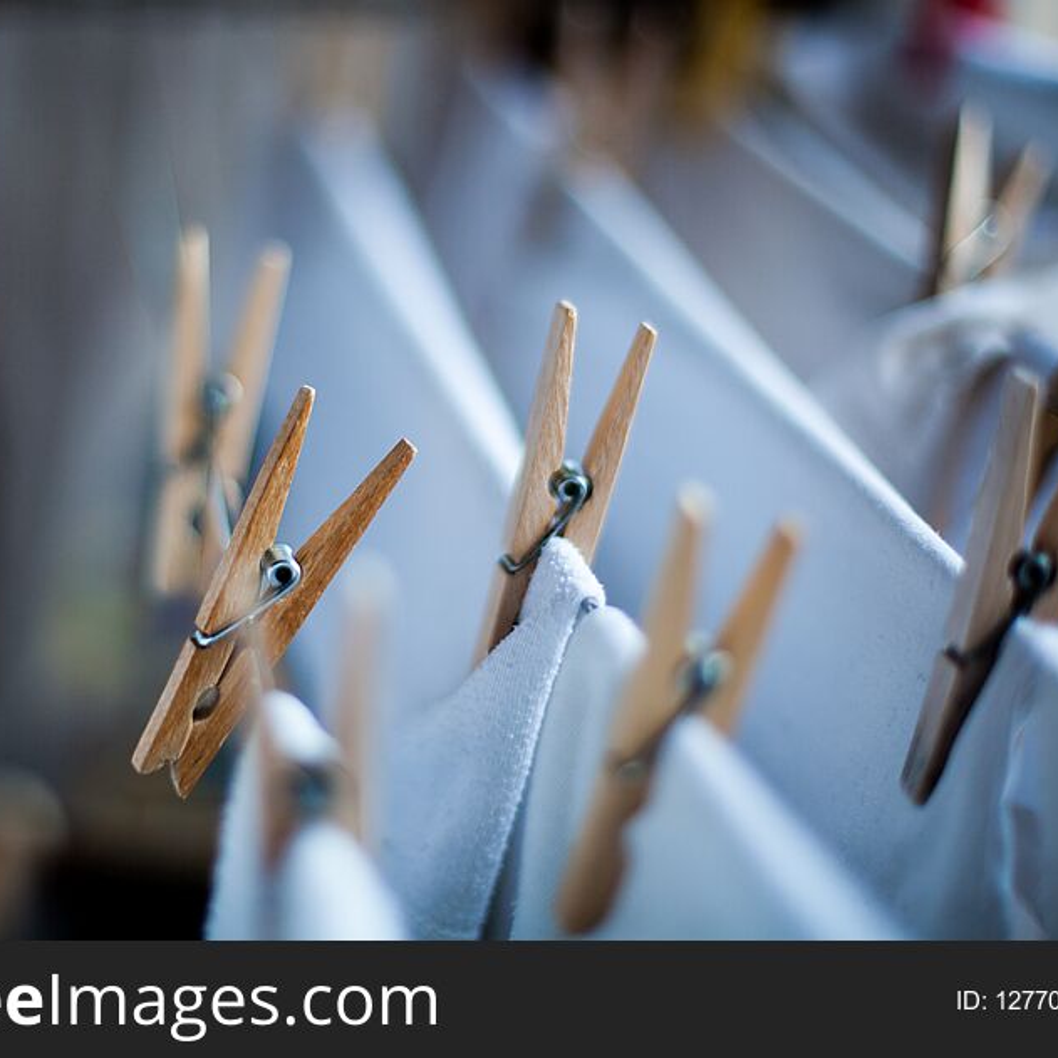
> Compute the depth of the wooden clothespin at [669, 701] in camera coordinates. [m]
Roughly 0.294 m
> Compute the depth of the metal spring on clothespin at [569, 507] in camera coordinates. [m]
Roughly 0.310 m
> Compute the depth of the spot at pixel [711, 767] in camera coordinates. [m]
Roughly 0.280 m
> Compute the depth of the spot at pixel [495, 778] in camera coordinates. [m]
Roughly 0.319 m
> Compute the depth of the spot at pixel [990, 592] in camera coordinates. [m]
Roughly 0.298 m
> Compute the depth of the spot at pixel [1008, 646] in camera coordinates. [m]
Roughly 0.298 m
